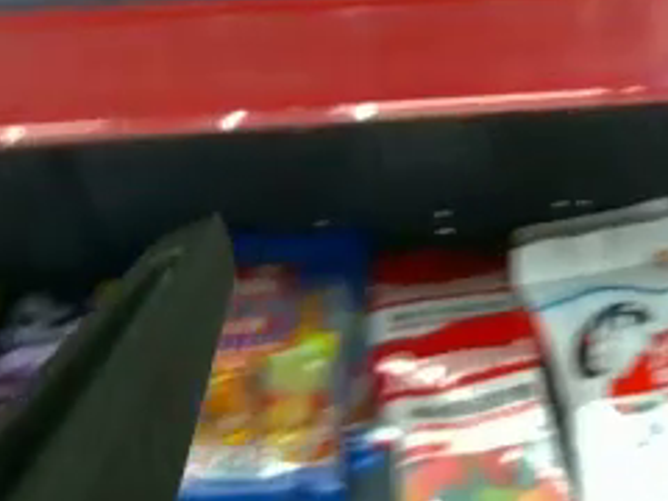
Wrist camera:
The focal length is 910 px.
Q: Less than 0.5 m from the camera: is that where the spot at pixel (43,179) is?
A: No
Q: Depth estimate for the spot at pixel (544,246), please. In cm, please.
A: Estimated at 66.0 cm.
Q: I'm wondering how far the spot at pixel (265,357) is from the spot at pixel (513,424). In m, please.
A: About 0.185 m.
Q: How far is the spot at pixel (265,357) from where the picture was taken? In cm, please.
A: The depth is 67.0 cm.
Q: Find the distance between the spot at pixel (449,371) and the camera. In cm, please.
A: The depth is 62.3 cm.
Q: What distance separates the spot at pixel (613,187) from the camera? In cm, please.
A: It's 72.3 cm away.
